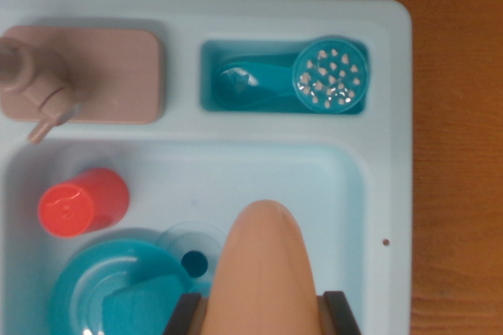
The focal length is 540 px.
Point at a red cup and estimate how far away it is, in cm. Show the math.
Location: (89, 202)
Edge pixels: (74, 177), (92, 230)
Span in the image = √((92 - 74)² + (230 - 177)²) = 56 px
True span ≈ 3.2 cm
Distance = focal length × true span / span in the image = 540 × 3.2 / 56 = 30.9 cm
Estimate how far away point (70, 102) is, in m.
0.25
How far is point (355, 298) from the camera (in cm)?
32.0
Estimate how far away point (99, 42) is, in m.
0.28
